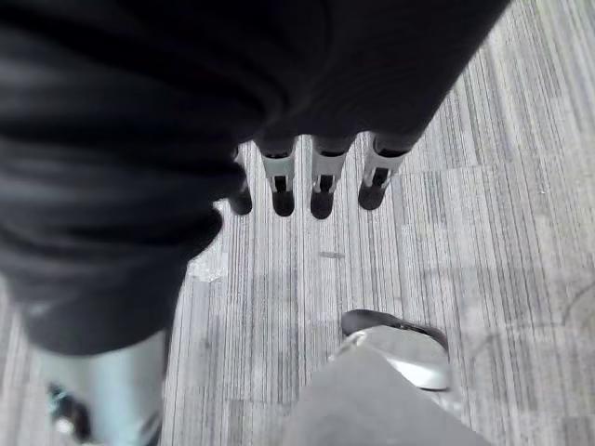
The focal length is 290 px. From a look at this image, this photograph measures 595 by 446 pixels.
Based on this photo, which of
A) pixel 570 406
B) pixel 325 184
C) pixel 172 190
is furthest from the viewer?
pixel 570 406

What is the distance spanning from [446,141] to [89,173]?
695 millimetres

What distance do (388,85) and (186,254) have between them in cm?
6.6

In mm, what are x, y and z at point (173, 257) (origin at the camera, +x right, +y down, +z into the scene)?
(-26, 5, 70)

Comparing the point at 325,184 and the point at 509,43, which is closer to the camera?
the point at 325,184

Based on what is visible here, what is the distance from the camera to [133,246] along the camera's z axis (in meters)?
0.062

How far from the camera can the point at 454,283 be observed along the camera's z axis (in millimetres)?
546

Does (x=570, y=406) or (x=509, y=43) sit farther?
(x=509, y=43)

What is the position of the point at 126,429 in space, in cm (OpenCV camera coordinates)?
(-6.6, 8.2, 12.4)

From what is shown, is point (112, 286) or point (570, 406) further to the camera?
point (570, 406)

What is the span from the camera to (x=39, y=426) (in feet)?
2.238

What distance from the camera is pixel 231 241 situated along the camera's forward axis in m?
0.675

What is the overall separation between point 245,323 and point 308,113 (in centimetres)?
58.5

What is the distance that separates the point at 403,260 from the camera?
57.3cm

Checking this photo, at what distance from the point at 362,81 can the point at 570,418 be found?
687 mm

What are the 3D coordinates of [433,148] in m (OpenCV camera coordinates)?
(0.313, -0.183, 0.613)

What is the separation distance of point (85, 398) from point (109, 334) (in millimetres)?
97

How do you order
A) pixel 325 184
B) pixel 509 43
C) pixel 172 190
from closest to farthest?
1. pixel 172 190
2. pixel 325 184
3. pixel 509 43

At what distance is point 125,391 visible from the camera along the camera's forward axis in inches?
5.18

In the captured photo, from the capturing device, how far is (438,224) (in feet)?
1.885

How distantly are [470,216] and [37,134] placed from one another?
65.4 centimetres

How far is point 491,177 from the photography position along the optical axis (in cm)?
57.3

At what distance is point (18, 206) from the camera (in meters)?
0.055
